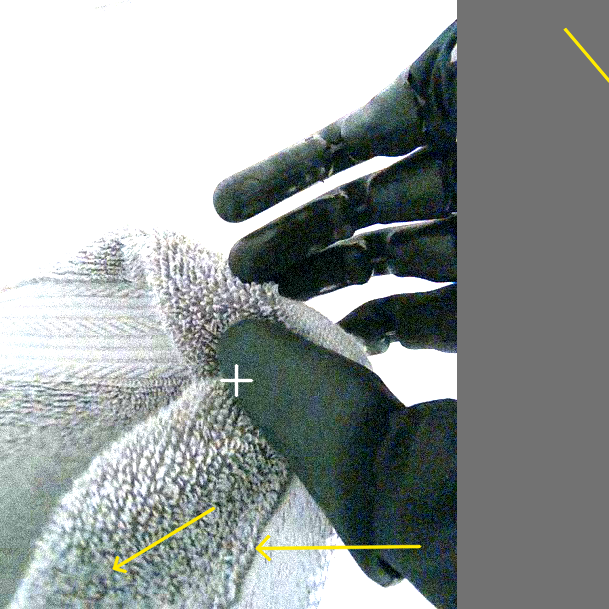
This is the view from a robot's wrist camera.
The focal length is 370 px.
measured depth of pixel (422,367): 26.2 inches
